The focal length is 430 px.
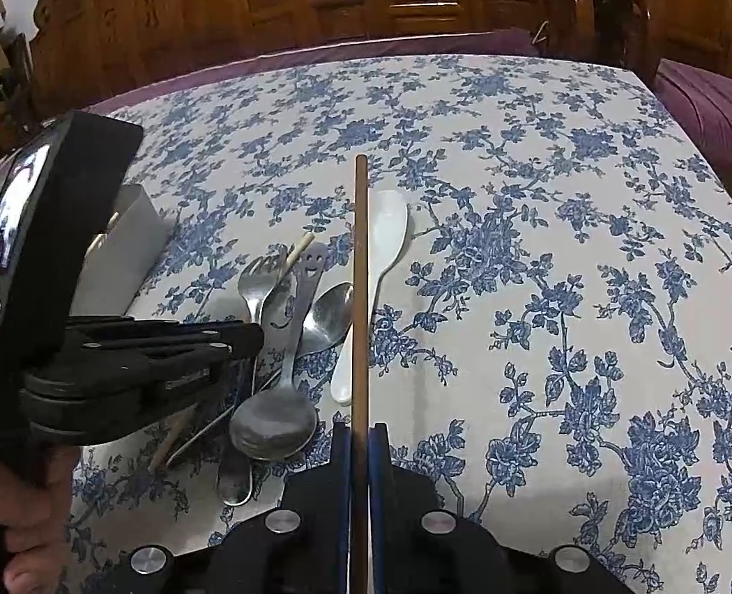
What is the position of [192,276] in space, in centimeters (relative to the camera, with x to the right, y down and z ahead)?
(-13.1, -1.7, 30.6)

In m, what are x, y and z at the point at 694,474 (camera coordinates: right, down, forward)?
(0.163, 0.083, 0.152)

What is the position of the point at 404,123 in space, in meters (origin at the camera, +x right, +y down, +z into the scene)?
(0.040, -0.179, 0.416)

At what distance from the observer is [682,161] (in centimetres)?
32.5

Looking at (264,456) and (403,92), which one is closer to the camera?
(264,456)

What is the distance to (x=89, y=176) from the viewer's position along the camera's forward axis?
0.11 metres

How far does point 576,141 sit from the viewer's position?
1.177 ft

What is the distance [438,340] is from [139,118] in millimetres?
696

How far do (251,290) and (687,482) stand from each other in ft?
0.92

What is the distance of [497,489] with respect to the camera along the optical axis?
172mm

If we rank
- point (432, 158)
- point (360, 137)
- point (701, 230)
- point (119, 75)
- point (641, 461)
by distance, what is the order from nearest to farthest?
point (641, 461) → point (701, 230) → point (432, 158) → point (360, 137) → point (119, 75)

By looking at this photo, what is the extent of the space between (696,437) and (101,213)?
0.28m

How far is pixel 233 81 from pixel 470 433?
27.20 inches

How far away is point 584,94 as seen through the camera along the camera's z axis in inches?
17.21

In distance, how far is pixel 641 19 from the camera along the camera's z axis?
49.8 centimetres

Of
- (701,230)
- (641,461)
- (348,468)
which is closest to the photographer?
(348,468)

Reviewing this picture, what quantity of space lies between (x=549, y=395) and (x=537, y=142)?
0.865 feet

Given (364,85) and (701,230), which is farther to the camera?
(364,85)

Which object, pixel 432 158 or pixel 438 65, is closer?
pixel 432 158

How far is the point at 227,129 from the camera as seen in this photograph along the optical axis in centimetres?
49.4

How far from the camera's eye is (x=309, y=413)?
0.680 ft

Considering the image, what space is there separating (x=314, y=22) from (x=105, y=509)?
1.34 metres

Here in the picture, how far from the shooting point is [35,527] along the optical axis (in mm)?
111
